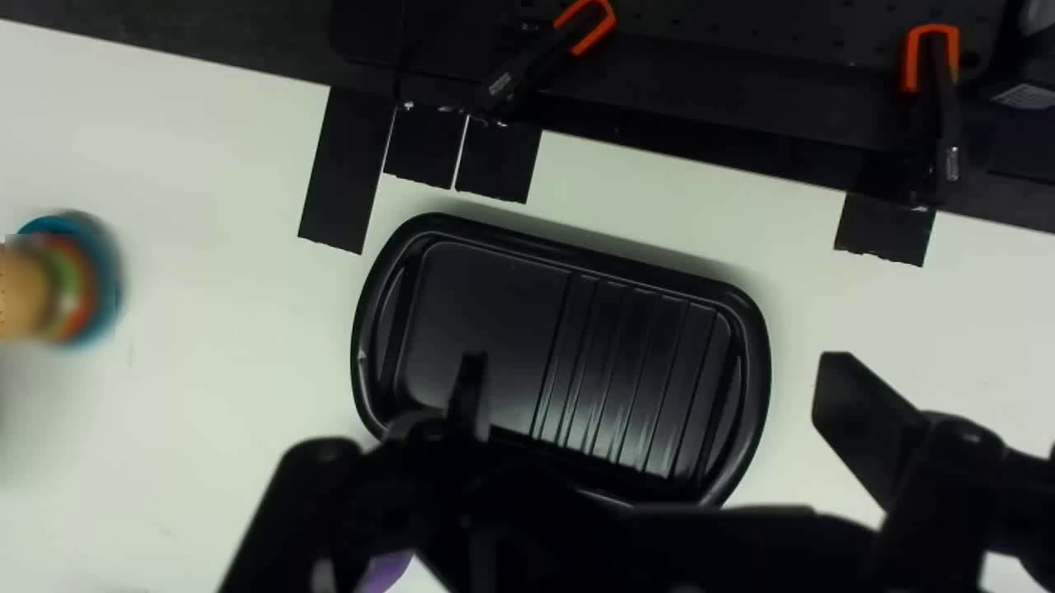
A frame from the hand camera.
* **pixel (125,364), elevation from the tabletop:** 0.000 metres
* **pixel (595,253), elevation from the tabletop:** 0.015 metres
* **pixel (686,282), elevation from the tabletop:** 0.019 metres
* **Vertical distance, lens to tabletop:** 0.392 metres
